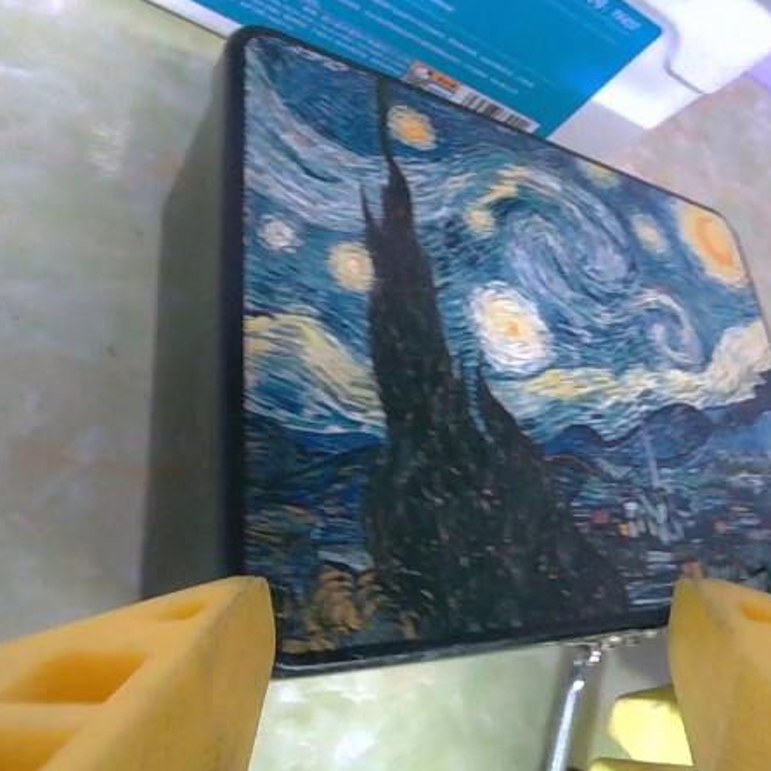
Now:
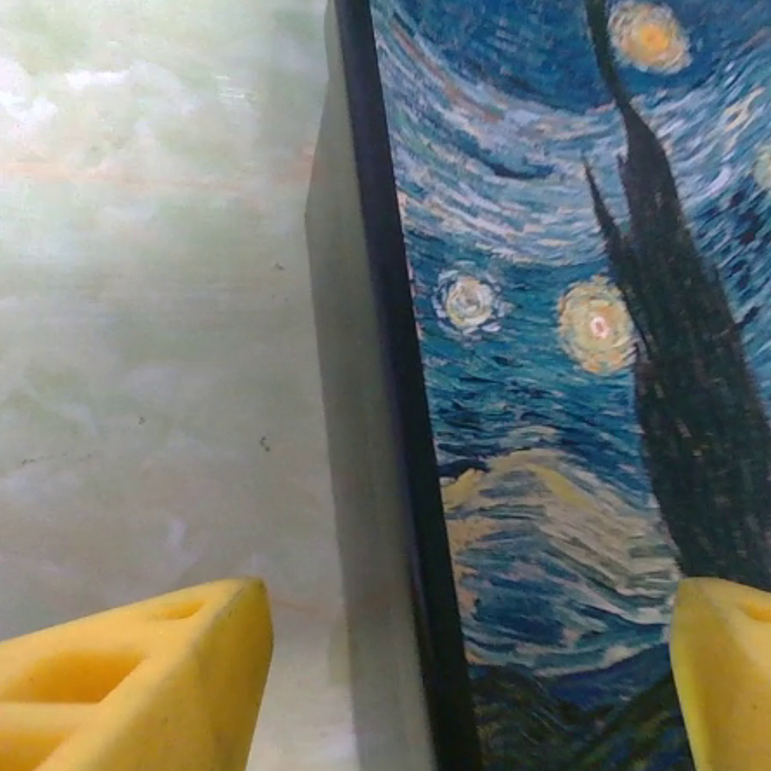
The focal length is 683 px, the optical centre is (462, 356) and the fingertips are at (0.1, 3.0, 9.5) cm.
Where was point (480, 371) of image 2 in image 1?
[279, 269]
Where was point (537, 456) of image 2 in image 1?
[305, 320]
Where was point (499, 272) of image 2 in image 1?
[299, 223]
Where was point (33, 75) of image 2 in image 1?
out of view
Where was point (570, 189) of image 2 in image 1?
[349, 193]
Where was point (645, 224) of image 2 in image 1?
[390, 222]
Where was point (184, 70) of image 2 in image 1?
[82, 82]
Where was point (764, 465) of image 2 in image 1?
[438, 362]
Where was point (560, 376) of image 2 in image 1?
[325, 285]
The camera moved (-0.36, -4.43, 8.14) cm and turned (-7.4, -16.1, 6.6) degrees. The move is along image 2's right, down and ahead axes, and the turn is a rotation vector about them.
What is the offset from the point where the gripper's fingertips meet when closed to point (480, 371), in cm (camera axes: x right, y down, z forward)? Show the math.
Same point in image 1: (279, 269)
Lens distortion: small
Corrected for the turn = (279, 269) rotated by (7.4, 16.1, -6.6) degrees = (459, 192)
Parallax in y = 192 - 371 = -179 px
Pixels from centre = 192 - 356 = -164 px
Depth = (focal length * move down - pixels from centre * move ahead) / parallax = (683 * (-4.43) - (-164) * 8.14) / (-179) = (-3025.69 - (-1334.96)) / (-179) = -1690.73 / (-179) = 9.4 cm
Right of the camera = (x - centre x) * depth / focal length = (480 - 462) * 9.4 / 683 = 0.2 cm
Down from the camera = (y - centre y) * depth / focal length = (371 - 356) * 9.4 / 683 = 0.2 cm
Offset = (right, down, depth) - fingertips = (0.2, 0.2, 9.4) - (0.1, 3.0, 9.5) = (0.1, -2.8, -0.1) cm
Is that point where the fingertips would close? no
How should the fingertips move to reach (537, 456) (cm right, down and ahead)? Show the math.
Same point in image 1: (305, 320)
Lens distortion: small
Corrected for the turn = (305, 320) rotated by (7.4, 16.1, -6.6) degrees = (491, 239)
Parallax in y = 239 - 456 = -217 px
Pixels from centre = 239 - 356 = -117 px
Depth = (focal length * move down - pixels from centre * move ahead) / parallax = (683 * (-4.43) - (-117) * 8.14) / (-217) = (-3025.69 - (-952.38)) / (-217) = -2073.31 / (-217) = 9.6 cm
Right of the camera = (x - centre x) * depth / focal length = (537 - 462) * 9.6 / 683 = 1.1 cm
Down from the camera = (y - centre y) * depth / focal length = (456 - 356) * 9.6 / 683 = 1.4 cm
Offset = (right, down, depth) - fingertips = (1.1, 1.4, 9.6) - (0.1, 3.0, 9.5) = (1.0, -1.6, 0.1) cm
Is that point where the fingertips would close? maybe
